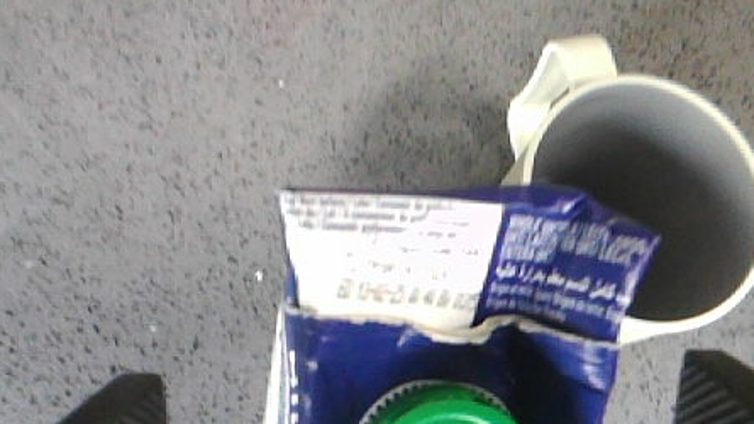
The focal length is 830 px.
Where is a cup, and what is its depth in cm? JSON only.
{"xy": [639, 141], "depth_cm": 30.1}
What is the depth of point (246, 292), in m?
0.337
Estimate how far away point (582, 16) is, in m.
0.387
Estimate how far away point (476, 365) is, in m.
0.147
